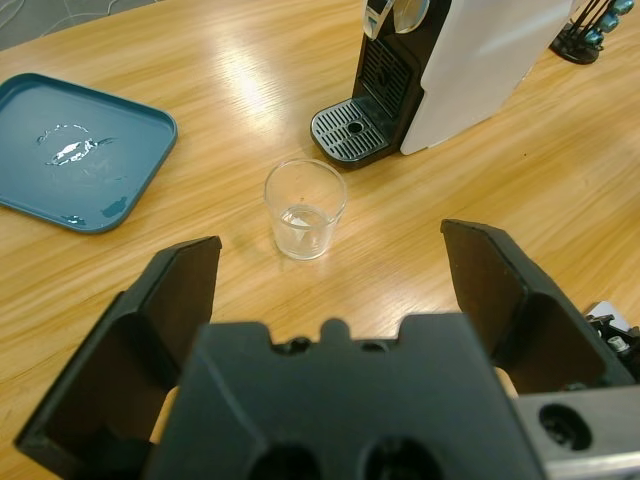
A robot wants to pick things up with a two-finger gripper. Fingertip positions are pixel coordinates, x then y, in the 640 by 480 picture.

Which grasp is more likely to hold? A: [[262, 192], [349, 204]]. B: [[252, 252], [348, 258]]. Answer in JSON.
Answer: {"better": "A", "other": "misses"}

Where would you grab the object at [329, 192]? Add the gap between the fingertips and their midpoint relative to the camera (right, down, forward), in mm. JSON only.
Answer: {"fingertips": [[258, 195], [352, 204]], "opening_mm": 90, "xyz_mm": [-20, -57, 284]}

